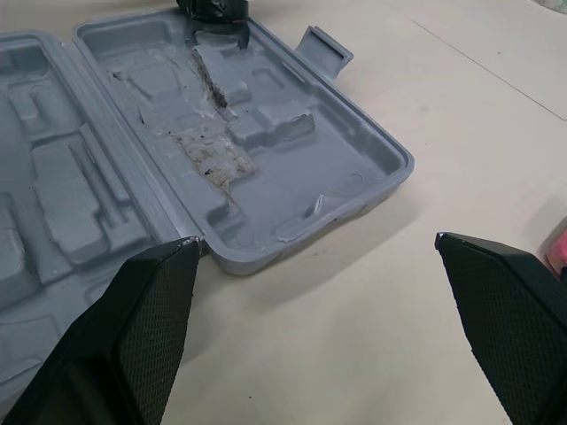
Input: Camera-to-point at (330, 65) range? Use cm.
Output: 22.6 cm
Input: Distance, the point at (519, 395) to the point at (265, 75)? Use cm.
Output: 21.9 cm
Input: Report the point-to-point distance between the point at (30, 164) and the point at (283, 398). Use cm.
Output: 15.8 cm
